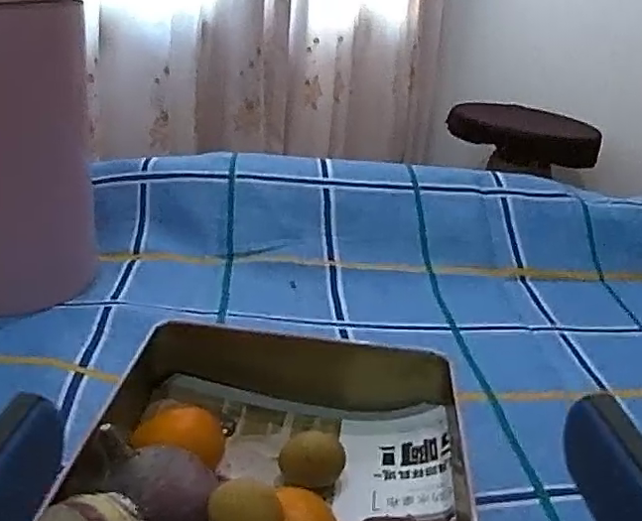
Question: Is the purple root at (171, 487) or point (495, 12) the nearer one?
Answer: the purple root at (171, 487)

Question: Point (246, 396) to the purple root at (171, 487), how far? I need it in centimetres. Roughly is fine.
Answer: around 12 cm

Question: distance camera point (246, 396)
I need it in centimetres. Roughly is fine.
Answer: around 31 cm

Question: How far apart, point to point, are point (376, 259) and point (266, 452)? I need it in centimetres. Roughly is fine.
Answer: around 23 cm

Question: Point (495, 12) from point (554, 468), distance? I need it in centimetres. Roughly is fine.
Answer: around 255 cm

